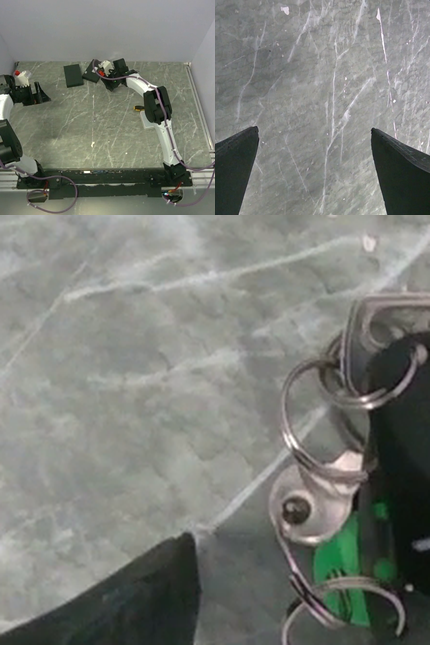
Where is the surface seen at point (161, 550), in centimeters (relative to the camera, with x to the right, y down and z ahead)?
(-0.8, 2.0, 13.9)

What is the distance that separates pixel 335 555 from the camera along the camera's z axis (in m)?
0.153

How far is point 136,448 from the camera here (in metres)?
0.157

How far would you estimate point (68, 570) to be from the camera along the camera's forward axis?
16.0cm

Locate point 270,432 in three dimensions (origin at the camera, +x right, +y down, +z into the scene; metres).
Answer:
(0.011, 0.001, 0.155)

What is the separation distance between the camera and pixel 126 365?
0.156 meters

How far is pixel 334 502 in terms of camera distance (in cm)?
15.4

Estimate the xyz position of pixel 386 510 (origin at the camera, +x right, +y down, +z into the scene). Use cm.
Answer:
(3.1, 1.5, 14.9)

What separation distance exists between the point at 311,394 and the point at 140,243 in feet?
0.131

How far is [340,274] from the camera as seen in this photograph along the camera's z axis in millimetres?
151

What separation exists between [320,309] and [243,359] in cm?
1.7

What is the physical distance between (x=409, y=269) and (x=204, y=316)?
0.038 m

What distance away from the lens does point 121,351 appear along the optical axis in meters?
0.156

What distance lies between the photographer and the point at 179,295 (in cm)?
15.4

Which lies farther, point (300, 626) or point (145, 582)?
point (300, 626)

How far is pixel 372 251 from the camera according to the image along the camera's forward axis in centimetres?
15.1

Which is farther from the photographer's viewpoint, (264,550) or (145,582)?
(264,550)

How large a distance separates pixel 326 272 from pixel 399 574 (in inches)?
2.23
